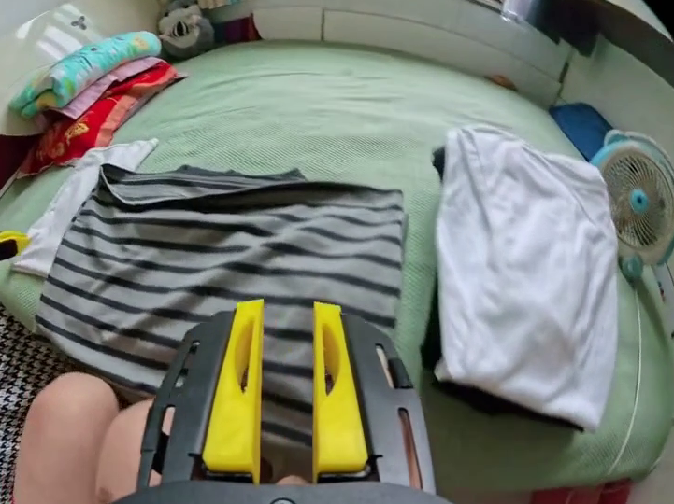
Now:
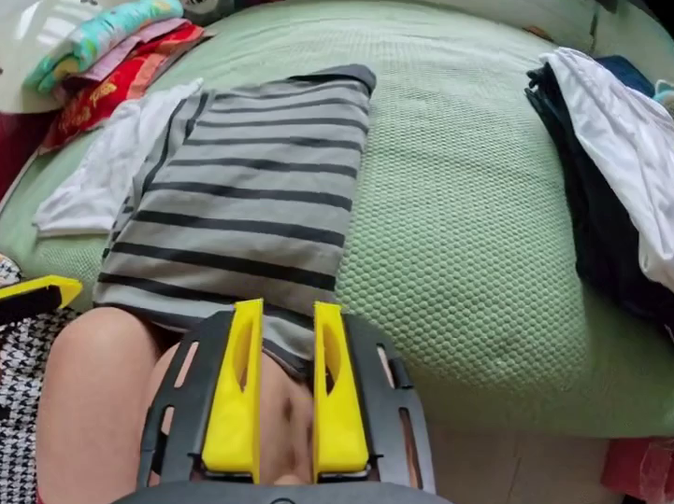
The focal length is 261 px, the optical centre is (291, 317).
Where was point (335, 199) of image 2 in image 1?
[214, 291]
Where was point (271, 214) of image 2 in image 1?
[171, 299]
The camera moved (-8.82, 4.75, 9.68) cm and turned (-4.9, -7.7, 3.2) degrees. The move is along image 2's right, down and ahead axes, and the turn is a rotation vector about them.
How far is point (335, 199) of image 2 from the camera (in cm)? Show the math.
Same point in image 1: (214, 291)
Lens distortion: too large to triangulate
Estimated depth ≈ 20.5 cm
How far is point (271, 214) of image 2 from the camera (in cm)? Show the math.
Same point in image 1: (171, 299)
Lens distortion: too large to triangulate
Estimated depth ≈ 21.1 cm
